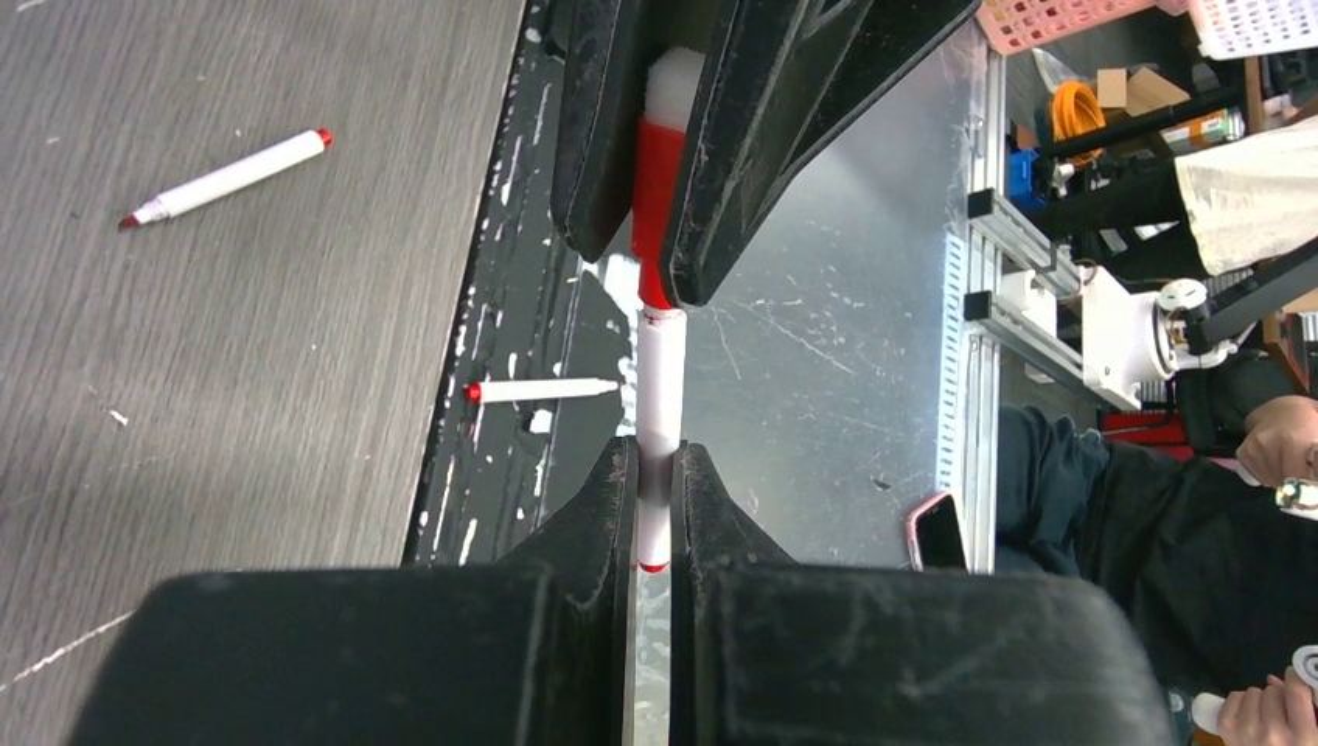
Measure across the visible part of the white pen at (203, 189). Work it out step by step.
Real size ≈ 8.7 cm
Opposite edges: (119, 226), (331, 135)
Apparent size = √((331 - 119)² + (226 - 135)²) = 231 px
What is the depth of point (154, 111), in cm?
25.8
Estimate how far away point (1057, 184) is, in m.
2.974
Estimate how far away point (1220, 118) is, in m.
2.843
